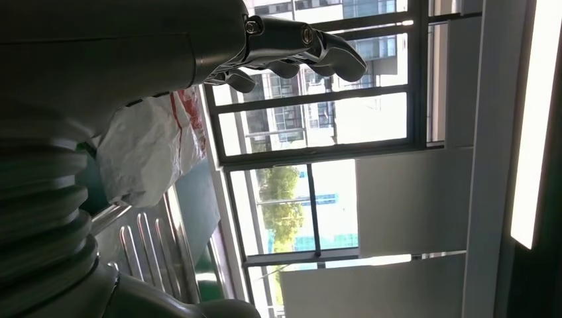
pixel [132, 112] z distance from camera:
10.7 inches
